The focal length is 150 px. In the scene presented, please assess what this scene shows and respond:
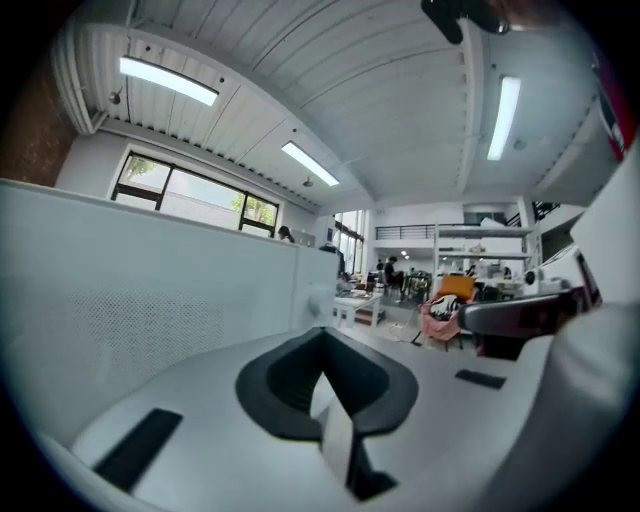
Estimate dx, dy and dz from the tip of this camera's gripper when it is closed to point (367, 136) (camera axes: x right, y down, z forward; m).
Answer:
(0.652, -1.731, 1.663)

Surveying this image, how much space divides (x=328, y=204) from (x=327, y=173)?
1962 millimetres

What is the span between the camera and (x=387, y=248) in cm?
481.8

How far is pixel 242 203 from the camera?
305.5 centimetres

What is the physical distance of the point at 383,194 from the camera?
10.979ft

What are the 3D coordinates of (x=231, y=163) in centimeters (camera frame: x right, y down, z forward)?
(-174.8, -178.4, 244.1)

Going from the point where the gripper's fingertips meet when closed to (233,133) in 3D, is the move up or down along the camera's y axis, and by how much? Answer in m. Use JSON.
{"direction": "up", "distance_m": 1.907}

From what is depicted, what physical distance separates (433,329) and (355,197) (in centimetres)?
330.8

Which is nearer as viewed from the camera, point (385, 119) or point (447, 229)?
point (385, 119)

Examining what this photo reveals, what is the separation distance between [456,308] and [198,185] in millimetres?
4681

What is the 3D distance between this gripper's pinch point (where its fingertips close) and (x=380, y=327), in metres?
3.007

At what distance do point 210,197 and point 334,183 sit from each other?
2.431m

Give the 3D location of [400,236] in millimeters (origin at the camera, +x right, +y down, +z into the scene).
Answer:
(2575, -584, 4543)

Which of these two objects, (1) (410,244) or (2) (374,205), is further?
(1) (410,244)

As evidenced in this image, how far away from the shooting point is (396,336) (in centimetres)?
217.7

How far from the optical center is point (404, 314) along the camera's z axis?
2.916 meters

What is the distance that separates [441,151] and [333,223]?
140.76 inches

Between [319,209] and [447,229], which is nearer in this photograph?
[447,229]

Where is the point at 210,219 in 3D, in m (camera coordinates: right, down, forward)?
(-2.169, -0.689, 2.546)

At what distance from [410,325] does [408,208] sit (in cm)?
359.8

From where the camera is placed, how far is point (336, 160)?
213.0cm

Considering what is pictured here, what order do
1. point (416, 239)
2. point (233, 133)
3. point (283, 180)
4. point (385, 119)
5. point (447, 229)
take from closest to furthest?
point (385, 119), point (233, 133), point (447, 229), point (283, 180), point (416, 239)

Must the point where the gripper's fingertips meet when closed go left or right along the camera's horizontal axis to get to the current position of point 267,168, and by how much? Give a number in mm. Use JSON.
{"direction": "left", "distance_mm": 1093}

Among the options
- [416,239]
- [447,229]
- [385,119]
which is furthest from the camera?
[416,239]

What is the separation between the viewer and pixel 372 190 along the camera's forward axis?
323.3 cm

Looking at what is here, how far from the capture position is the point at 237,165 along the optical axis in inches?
100.05

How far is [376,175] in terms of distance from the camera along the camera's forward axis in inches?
105.22
